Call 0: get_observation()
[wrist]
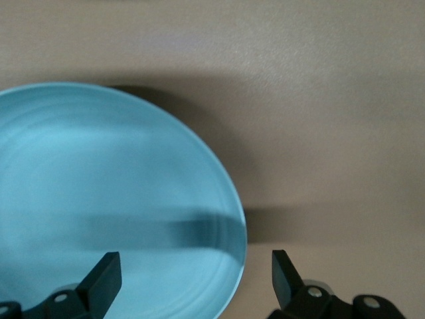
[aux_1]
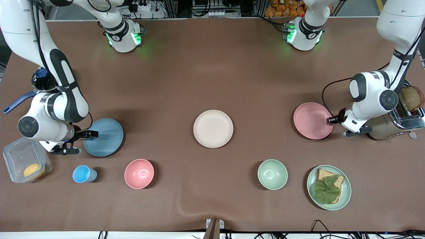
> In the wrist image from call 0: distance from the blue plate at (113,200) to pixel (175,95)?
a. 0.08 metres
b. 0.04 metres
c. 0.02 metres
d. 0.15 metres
a
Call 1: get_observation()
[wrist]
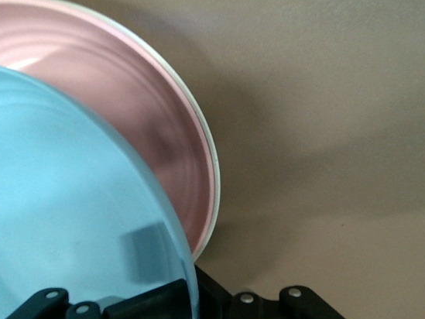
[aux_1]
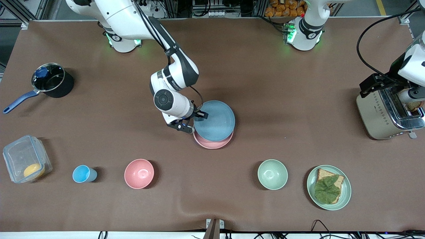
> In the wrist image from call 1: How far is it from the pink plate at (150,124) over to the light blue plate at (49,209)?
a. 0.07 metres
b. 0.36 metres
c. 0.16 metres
a
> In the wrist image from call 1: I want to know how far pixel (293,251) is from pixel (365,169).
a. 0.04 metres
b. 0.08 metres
b
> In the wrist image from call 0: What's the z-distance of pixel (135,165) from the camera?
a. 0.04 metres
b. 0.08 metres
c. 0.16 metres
c
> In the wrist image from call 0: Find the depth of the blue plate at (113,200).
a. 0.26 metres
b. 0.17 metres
b
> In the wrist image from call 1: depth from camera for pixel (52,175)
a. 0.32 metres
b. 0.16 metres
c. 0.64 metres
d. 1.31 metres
b
